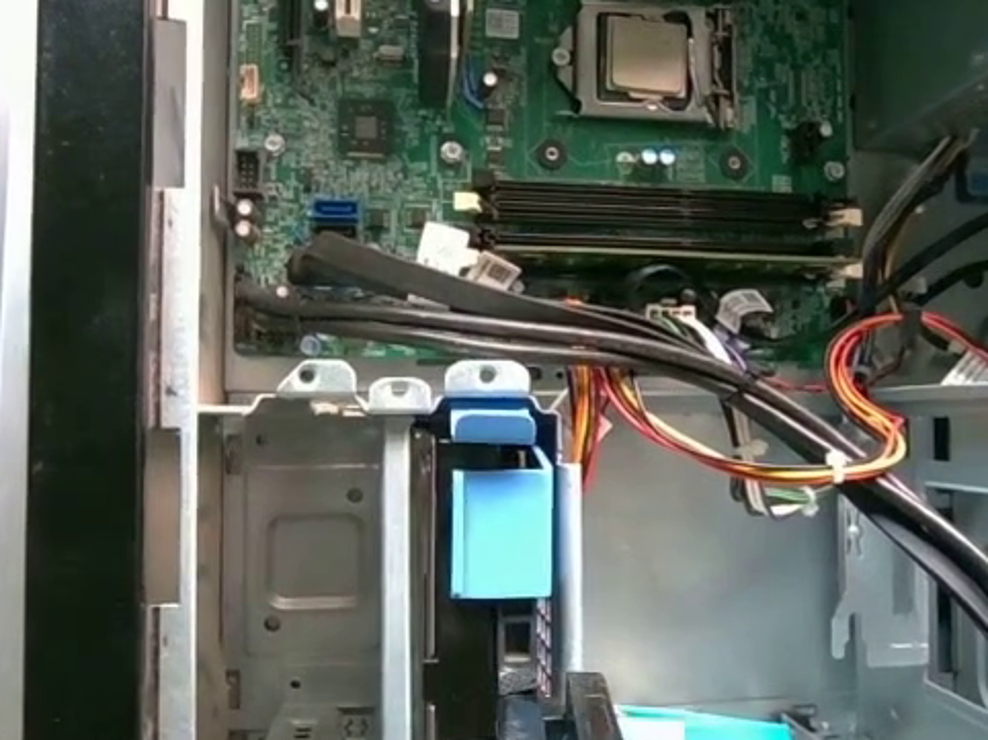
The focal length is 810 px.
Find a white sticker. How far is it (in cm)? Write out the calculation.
Location: (738, 304)
Opposite edges: (716, 321), (761, 296)
Span in the image = √((761 - 716)² + (321 - 296)²) = 51 px
Real span ≈ 1.9 cm
Distance = focal length × real span / span in the image = 810 × 1.9 / 51 = 30.2 cm
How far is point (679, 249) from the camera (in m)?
0.308
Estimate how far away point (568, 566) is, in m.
0.174
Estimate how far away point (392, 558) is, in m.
0.165
